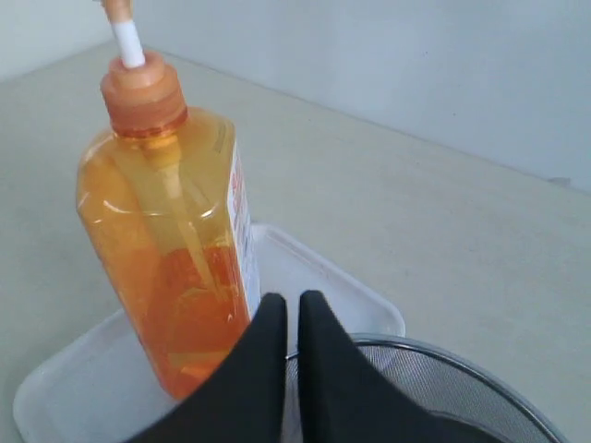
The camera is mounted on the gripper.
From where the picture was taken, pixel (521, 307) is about 0.404 metres away.
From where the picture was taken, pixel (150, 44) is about 0.891 metres away.
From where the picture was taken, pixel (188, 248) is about 0.226 metres away.
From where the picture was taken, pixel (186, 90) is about 0.750 metres away.
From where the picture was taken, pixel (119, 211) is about 0.210 metres away.
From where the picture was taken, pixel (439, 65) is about 0.546 metres away.
